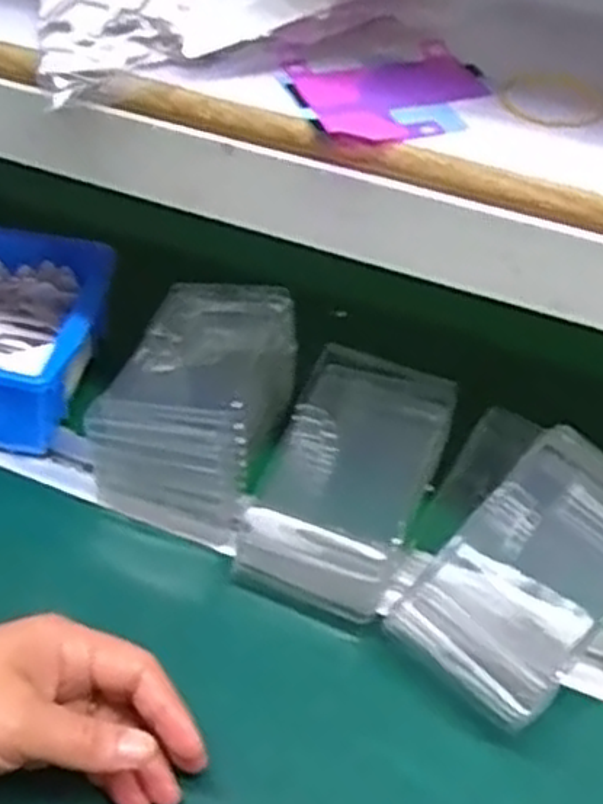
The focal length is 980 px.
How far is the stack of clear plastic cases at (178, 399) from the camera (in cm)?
54.2
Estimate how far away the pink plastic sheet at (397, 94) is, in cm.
40.0
